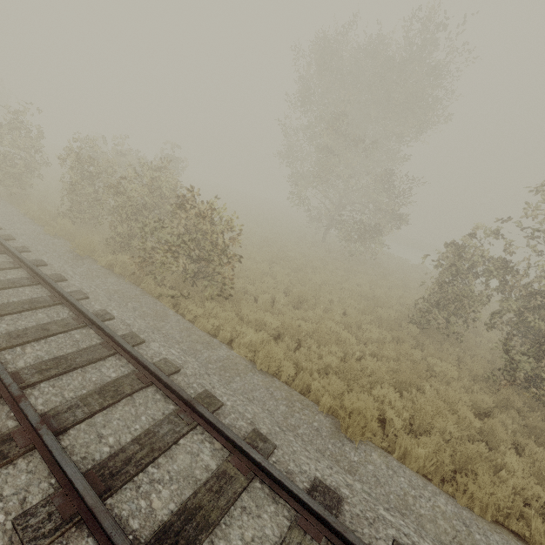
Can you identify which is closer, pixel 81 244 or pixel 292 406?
pixel 292 406

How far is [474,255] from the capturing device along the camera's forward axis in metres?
9.25

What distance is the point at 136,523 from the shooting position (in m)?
2.82

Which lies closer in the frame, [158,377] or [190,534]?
[190,534]

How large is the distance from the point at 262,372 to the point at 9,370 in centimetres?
416

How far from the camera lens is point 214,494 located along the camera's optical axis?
321 cm

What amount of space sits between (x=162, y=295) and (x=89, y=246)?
2.88 m

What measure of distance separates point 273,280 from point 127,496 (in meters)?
8.94

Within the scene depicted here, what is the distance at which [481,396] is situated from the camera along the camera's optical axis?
7.35 meters

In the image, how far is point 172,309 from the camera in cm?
744

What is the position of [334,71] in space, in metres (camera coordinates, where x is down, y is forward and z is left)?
(-11.95, 16.60, -3.70)

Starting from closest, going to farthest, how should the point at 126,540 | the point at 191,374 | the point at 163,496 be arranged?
the point at 126,540 → the point at 163,496 → the point at 191,374

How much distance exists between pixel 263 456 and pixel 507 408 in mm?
7954

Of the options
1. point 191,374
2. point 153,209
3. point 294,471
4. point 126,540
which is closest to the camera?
point 126,540

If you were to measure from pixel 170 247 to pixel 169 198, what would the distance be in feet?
15.5

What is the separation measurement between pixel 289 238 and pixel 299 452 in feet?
60.5

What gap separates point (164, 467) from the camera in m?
3.38

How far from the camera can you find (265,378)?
5.66m

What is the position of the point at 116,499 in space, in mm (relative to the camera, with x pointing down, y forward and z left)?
(2426, 2969, 1671)

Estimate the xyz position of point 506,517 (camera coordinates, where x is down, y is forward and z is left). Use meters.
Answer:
(3.99, 4.58, -3.80)

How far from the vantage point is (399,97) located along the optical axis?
1553cm

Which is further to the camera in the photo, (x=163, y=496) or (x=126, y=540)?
(x=163, y=496)

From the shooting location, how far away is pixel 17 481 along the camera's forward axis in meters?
2.88
